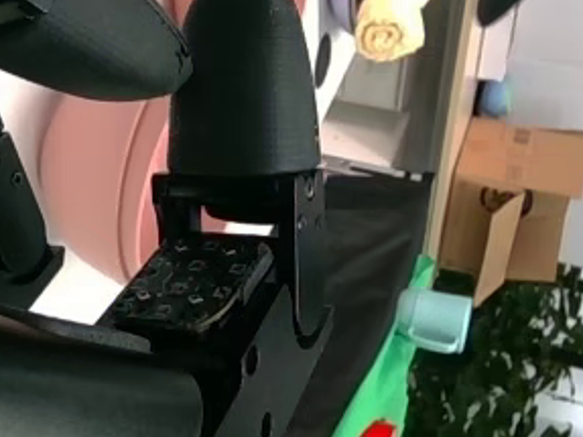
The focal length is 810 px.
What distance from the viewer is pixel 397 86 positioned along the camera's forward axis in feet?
5.937

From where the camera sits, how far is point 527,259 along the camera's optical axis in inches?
81.32

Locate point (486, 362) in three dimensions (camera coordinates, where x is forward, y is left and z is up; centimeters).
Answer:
(348.2, -81.4, -60.6)

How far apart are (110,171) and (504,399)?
3379 millimetres

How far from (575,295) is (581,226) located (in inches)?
57.35

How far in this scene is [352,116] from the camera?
1.874 meters

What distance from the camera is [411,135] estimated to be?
72.72 inches

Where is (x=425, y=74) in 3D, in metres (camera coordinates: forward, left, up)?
(1.770, -0.288, 0.315)

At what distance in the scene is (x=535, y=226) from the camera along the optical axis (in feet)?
6.584

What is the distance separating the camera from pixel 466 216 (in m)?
1.974

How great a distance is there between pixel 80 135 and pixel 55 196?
34mm

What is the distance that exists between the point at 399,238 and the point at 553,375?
2.702m

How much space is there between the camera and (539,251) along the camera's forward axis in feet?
6.730

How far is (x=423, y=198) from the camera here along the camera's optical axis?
1139mm

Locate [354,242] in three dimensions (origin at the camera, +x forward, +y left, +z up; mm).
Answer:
(1078, -81, -32)

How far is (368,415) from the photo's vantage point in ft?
3.335

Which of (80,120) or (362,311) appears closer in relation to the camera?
(80,120)

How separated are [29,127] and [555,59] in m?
1.786

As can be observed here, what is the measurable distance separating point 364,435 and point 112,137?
72.2 centimetres

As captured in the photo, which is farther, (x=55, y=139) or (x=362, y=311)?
(x=362, y=311)
